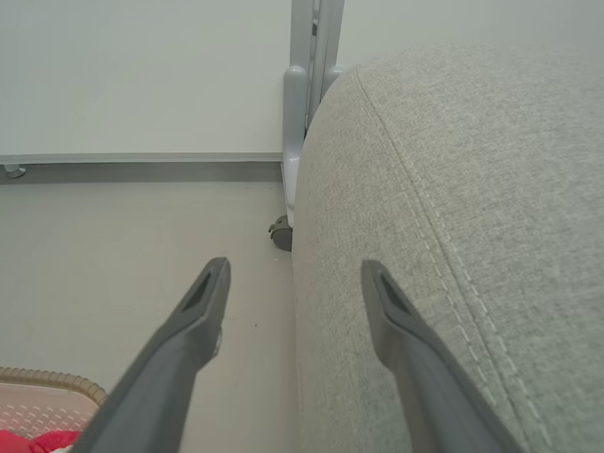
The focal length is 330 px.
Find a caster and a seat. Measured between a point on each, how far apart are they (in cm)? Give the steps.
Caster: pixel (281, 235), depth ~ 55.3 cm
Seat: pixel (524, 235), depth ~ 11.7 cm
Gap in the image plane ~ 8.6 cm
Depth gap = 55.3 - 11.7 = 43.6 cm
Straight-line distance = sqrt(gap in the image plane**2 + depth gap**2) = sqrt(8.6**2 + 43.6**2) = 44.4 cm
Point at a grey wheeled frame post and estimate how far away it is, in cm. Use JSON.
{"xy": [289, 135], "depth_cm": 61.1}
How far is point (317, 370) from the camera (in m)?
0.19
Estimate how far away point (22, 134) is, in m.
0.59
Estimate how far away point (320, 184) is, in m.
0.24
